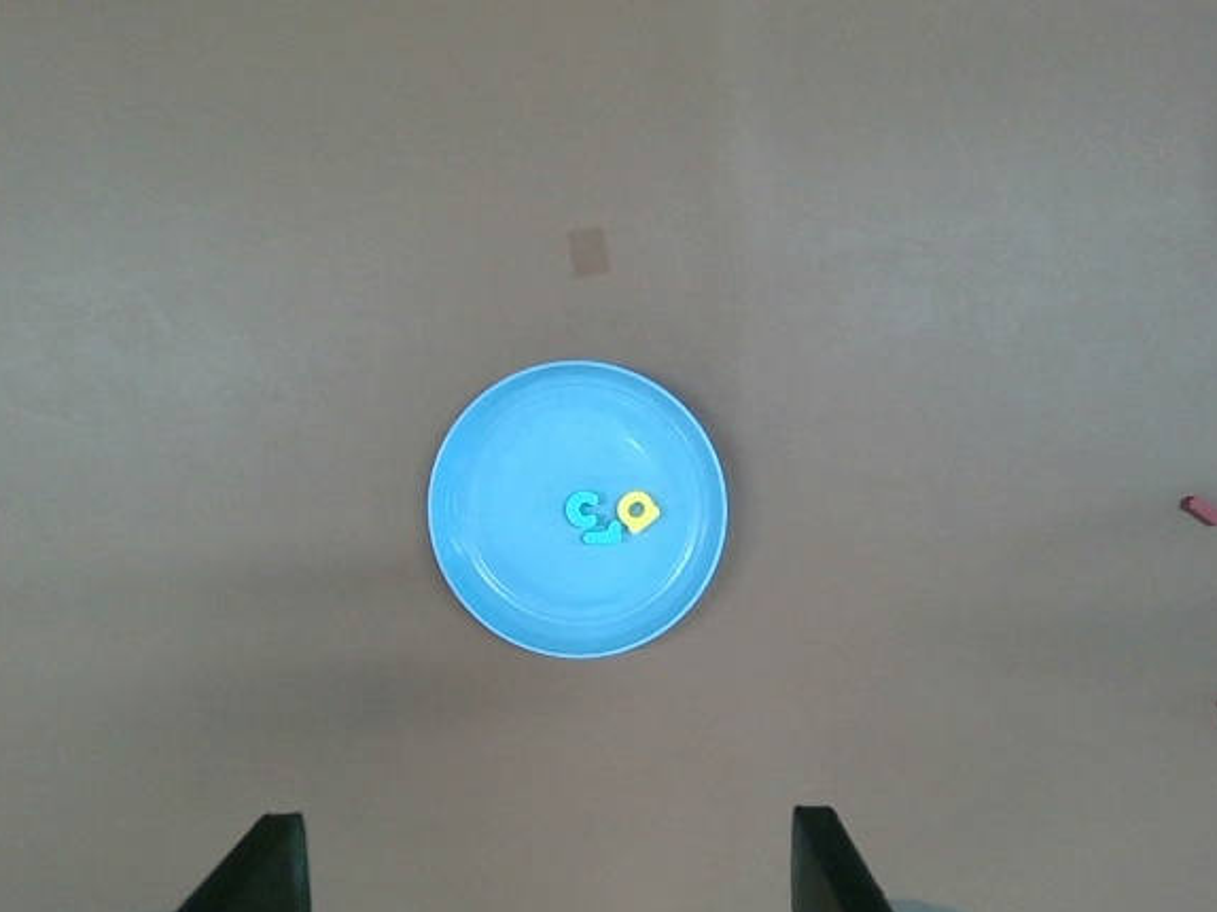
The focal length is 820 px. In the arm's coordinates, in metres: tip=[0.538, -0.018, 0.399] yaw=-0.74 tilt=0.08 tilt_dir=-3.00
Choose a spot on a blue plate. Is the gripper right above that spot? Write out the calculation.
Blue plate: pixel (579, 488)
Where the gripper would land: (622, 522)
Offset right in the picture ≈ -0.029 m
Offset up in the picture ≈ 0.023 m
Picture right, in the arm's axes = (cos(yaw), sin(yaw)) = (cos(-0.74), sin(-0.74)) = (0.738, -0.674)
Picture up, in the arm's axes = (-sin(yaw), cos(yaw)) = (0.674, 0.738)
Move = offset right · picture right + offset up · picture up = -0.029 · (0.738, -0.674) + 0.023 · (0.674, 0.738) = (-0.006, 0.037) m
Target = tip + move = (0.538, -0.018) + (-0.006, 0.037) = (0.532, 0.019) m
Length of the move = √((-0.006)² + 0.037²) = 0.037 m
Lined up (within 0.02 m)? 0.037 ≥ 0.02, so no
